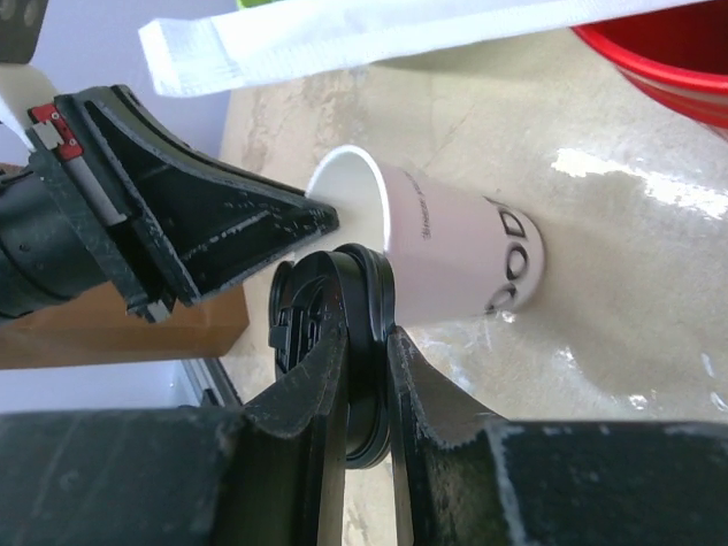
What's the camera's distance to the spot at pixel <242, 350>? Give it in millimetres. 600
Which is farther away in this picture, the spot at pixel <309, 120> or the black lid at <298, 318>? spot at pixel <309, 120>
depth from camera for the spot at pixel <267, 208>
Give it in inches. 8.7
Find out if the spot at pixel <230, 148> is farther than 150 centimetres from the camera no
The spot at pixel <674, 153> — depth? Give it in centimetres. 19.7
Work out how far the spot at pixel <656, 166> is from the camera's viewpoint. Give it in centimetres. 20.2
